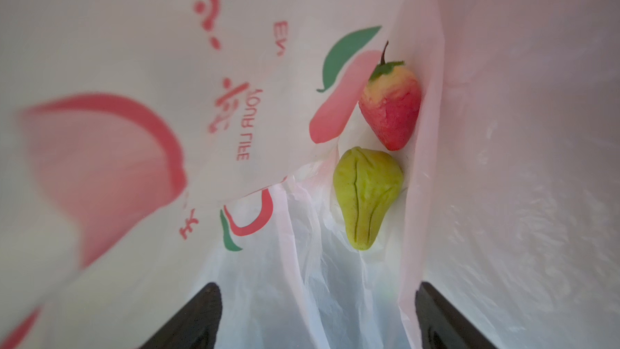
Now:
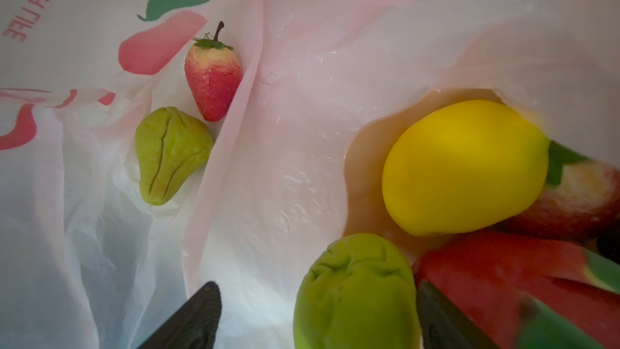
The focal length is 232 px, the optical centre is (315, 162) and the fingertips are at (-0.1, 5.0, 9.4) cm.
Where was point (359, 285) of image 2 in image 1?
out of view
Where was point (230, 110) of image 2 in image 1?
[418, 133]
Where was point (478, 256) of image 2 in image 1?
out of view
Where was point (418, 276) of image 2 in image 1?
out of view
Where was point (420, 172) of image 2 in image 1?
out of view
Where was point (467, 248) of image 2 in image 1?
out of view
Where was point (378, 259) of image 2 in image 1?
out of view
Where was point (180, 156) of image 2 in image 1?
[374, 198]
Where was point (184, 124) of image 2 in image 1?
[370, 164]
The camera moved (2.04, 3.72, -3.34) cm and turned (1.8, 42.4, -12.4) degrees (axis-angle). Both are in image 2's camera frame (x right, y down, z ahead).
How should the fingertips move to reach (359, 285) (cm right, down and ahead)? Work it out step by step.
In image 1: out of view, so can't triangulate
Depth ≈ 10.1 cm
Right of the camera ≈ 1.9 cm
Down from the camera ≈ 5.0 cm
Offset = (right, down, depth) - fingertips = (1.9, 5.0, 10.1) - (-0.1, 5.0, 9.4) = (2.0, 0.0, 0.7) cm
Would closing now pinch that exact spot? maybe
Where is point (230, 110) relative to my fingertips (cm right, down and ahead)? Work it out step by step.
In image 1: (418, 133)
Lens distortion: small
Without the rotation = (418, 133) rotated by (-1.8, -42.4, 12.4) degrees = (242, 145)
Parallax in y = 145 - 110 = 35 px
Pixels from centre = 145 - 162 = -17 px
Depth = (focal length × move down - pixels from centre × move ahead) / parallax = (232 × 3.72 - (-17) × (-3.34)) / 35 = (863.04 - 56.78) / 35 = 806.26 / 35 = 23.0 cm
Right of the camera ≈ -8.5 cm
Down from the camera ≈ -4.9 cm
Offset = (right, down, depth) - fingertips = (-8.5, -4.9, 23.0) - (-0.1, 5.0, 9.4) = (-8.4, -9.9, 13.6) cm
Would closing now pinch that exact spot? no
